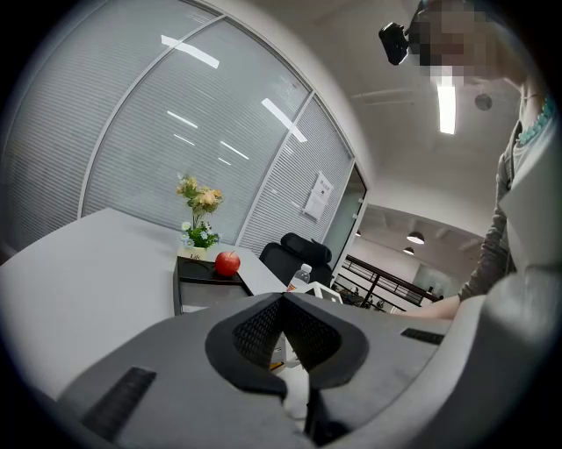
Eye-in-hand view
How far away does point (385, 168) sit from the point where this was shot? In m, please.
2.28 metres
please estimate depth for point (373, 174)
In m, please.
2.25 metres
What's the distance from my viewpoint to point (376, 148)? In m, please.
2.11 metres
Check whether the distance from the camera to point (335, 160) is below 0.7 metres.
no
Guess how far point (168, 189) is from the lens. In m, please.
0.63 metres
Report the depth value at point (313, 308). In m, please.
0.07 metres
From where this photo was taken, how far away is point (354, 179)? In m, please.
2.18 metres
